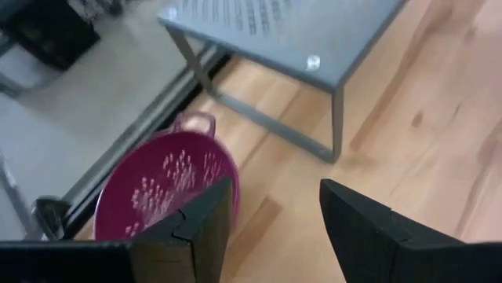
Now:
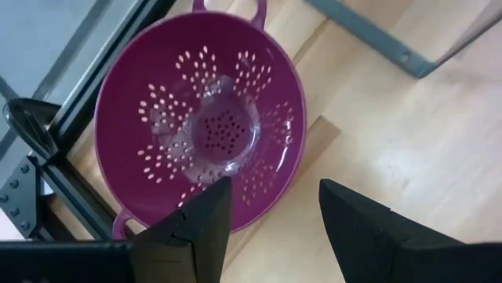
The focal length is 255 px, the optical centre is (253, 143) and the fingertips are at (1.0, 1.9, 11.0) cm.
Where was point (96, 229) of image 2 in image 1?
out of view
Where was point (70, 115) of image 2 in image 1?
[77, 211]
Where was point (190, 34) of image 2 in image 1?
[171, 143]
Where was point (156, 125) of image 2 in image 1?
[144, 207]
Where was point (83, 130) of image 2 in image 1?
[86, 221]
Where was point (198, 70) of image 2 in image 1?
[178, 167]
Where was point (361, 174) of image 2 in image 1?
[303, 240]
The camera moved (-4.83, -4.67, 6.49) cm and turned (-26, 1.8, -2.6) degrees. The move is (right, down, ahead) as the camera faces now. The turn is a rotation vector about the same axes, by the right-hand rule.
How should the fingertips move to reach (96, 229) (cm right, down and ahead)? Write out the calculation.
Same point in image 1: out of view, so can't triangulate
Depth ≈ 23.7 cm
Right of the camera = (x − centre x) × depth / focal length = (96 − 253) × 23.7 / 255 = -14.6 cm
Down from the camera = (y − centre y) × depth / focal length = (229 − 143) × 23.7 / 255 = 8.0 cm
Offset = (right, down, depth) − fingertips = (-14.6, 8.0, 23.7) − (1.0, 1.9, 11.0) = (-15.6, 6.1, 12.7) cm
Would closing now pinch that exact spot? no
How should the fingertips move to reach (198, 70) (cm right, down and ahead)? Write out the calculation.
Same point in image 1: (178, 167)
Lens distortion: small
With the camera's turn undone = (178, 167) rotated by (26, -1.8, 2.6) degrees = (165, 43)
Shift in x = 165 − 198 = -33 px
Pixels from centre = 165 − 253 = -88 px
Depth = (focal length × move right − pixels from centre × move ahead) / shift = (255 × (-4.83) − (-88) × 6.49) / (-33) = (-1231.65 − (-571.12)) / (-33) = -660.53 / (-33) = 20.0 cm
Right of the camera = (x − centre x) × depth / focal length = (198 − 253) × 20.0 / 255 = -4.3 cm
Down from the camera = (y − centre y) × depth / focal length = (70 − 143) × 20.0 / 255 = -5.7 cm
Offset = (right, down, depth) − fingertips = (-4.3, -5.7, 20.0) − (1.0, 1.9, 11.0) = (-5.3, -7.6, 9.0) cm
Would closing now pinch that exact spot? no
